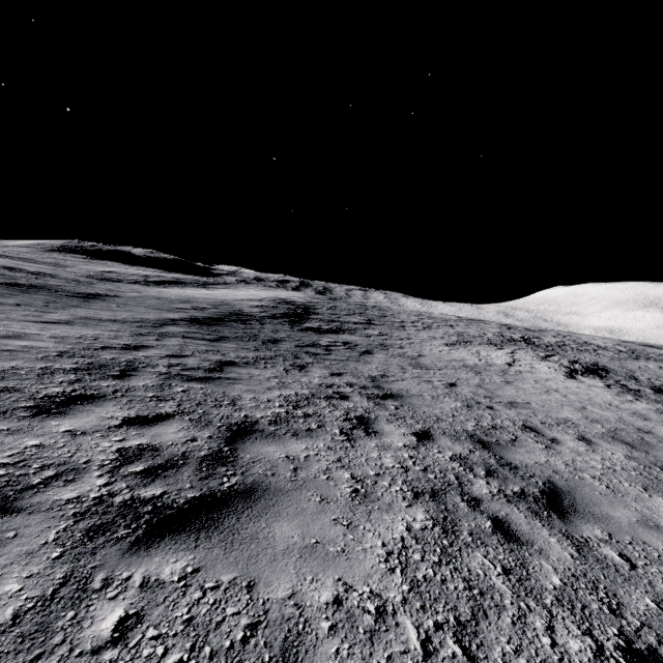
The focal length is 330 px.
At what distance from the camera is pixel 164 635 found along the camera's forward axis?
164 cm

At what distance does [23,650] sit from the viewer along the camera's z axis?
4.79 feet

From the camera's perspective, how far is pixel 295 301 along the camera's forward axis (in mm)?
29844

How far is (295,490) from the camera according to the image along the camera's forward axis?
3.17 metres

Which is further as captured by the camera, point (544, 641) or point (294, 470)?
point (294, 470)

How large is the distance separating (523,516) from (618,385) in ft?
56.1

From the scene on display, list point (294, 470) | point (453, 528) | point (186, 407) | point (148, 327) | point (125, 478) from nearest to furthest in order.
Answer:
1. point (125, 478)
2. point (453, 528)
3. point (294, 470)
4. point (186, 407)
5. point (148, 327)

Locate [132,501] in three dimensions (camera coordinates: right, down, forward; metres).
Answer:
(-1.53, 1.31, 2.55)

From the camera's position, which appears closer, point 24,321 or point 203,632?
point 203,632

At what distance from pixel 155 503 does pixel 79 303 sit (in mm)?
14065

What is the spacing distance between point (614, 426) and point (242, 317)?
51.2 feet

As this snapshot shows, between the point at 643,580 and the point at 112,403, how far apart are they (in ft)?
19.3

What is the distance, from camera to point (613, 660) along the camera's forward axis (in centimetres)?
202

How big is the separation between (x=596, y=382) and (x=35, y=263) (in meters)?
46.3

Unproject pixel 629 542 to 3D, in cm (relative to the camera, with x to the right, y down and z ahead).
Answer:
(310, 219, 345)

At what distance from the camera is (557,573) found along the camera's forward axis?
272 cm

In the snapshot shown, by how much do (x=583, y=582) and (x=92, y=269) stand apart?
45031mm

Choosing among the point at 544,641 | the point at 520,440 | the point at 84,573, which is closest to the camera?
the point at 84,573

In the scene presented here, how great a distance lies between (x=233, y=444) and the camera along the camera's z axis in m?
3.87

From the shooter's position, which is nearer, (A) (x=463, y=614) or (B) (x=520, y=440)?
(A) (x=463, y=614)

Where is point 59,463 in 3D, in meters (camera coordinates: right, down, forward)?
(-2.33, 1.13, 2.85)

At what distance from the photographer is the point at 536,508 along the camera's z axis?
378 centimetres

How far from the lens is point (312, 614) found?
1.91 metres
